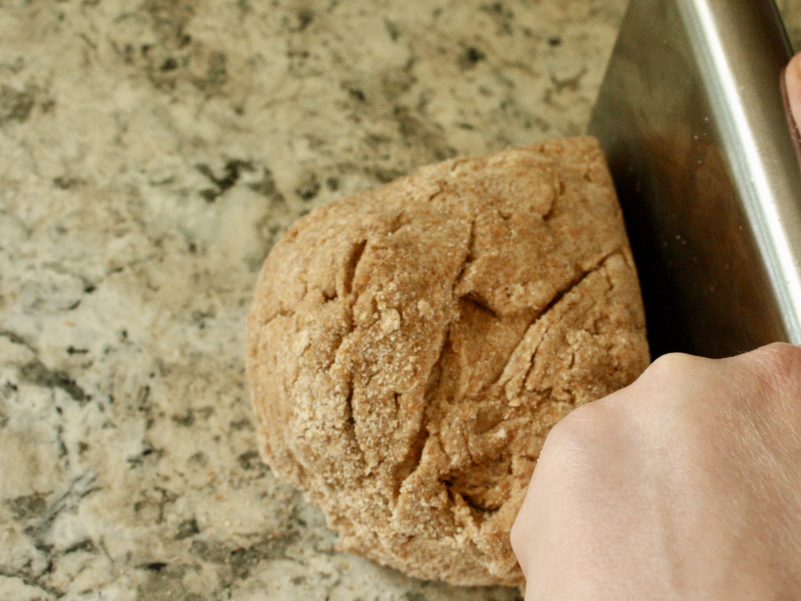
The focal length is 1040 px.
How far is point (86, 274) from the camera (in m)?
0.376
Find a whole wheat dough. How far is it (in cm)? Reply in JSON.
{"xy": [441, 348], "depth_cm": 28.7}
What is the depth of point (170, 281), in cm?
38.1
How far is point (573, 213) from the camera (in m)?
0.316
